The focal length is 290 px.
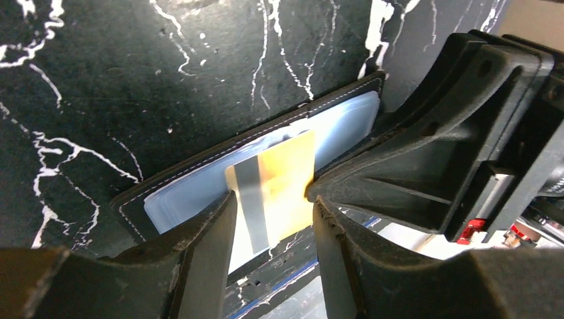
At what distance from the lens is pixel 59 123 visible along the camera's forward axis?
87 mm

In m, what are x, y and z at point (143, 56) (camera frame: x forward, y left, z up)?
(0.090, 0.042, 0.033)

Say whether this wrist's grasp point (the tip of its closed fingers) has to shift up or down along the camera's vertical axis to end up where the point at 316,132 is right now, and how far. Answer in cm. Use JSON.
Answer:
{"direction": "up", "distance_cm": 3.4}

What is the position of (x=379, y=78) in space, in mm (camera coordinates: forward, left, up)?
(171, -61, 50)

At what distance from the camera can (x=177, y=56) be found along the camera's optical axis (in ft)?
0.315

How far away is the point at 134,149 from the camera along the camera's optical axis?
10.8 centimetres

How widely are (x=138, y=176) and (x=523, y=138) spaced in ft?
0.559

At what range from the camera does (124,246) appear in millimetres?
135

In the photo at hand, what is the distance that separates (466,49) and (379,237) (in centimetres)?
11.0

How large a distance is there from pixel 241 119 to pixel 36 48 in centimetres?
7.3

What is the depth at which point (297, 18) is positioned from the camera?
11.5 centimetres

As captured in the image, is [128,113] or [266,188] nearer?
[128,113]

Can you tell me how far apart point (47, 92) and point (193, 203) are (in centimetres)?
7.3

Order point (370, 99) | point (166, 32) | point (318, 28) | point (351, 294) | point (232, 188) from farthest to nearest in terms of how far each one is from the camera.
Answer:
point (370, 99) → point (232, 188) → point (318, 28) → point (166, 32) → point (351, 294)

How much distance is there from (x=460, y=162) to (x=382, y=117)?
0.064m

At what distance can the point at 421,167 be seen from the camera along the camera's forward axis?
0.519ft

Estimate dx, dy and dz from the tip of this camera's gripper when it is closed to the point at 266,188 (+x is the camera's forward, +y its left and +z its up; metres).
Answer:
(0.010, 0.003, 0.003)

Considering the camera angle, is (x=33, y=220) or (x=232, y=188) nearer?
(x=33, y=220)

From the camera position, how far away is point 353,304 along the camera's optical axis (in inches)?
2.65

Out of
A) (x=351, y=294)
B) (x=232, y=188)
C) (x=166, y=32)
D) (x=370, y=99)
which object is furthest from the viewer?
(x=370, y=99)

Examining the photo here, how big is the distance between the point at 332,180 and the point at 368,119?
4.6 cm

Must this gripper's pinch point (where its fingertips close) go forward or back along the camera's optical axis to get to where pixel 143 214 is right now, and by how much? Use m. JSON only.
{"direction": "back", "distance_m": 0.025}

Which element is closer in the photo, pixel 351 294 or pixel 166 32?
pixel 351 294

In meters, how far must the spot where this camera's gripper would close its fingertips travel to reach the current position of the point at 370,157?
0.059

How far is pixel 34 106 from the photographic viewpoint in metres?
0.081

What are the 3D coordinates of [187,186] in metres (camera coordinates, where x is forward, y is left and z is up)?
(0.129, 0.040, -0.011)

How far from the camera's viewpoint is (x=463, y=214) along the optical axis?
0.490 ft
